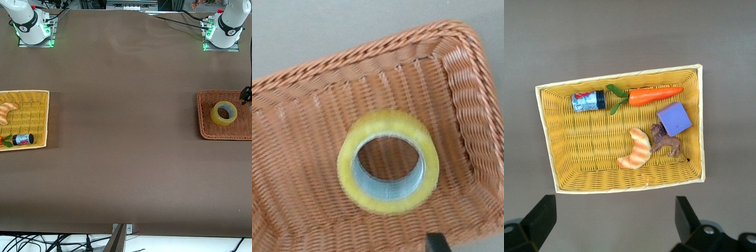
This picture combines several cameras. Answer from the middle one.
Input: what is distance of the tape at (x=387, y=118) to the camera
I need it in mm. Leave out the unit.
Output: 407
Input: Is the spot at pixel (x=426, y=166) less than 600 millimeters from the camera? Return a boolean.
Output: true
Input: I want to know how far the tape at (x=387, y=118) is from the spot at pixel (x=429, y=85). I need it in mm. Leave out the unit.
Output: 66
Input: Tell me how far into the scene the spot at pixel (x=324, y=39) sits, measured from the camera. I need it in mm. Leave out the unit.
Output: 418
Input: How far away does the spot at pixel (x=452, y=207) sit from the point where this was shot (mm)? Leave out the unit.
Output: 448
